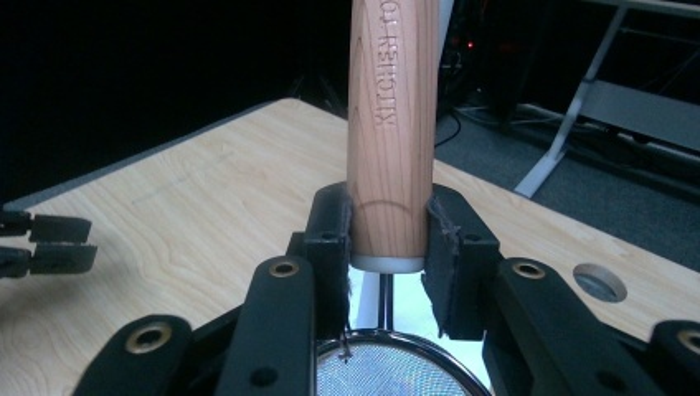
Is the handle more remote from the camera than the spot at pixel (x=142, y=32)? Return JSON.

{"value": false}

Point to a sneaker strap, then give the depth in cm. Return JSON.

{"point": null, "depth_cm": null}

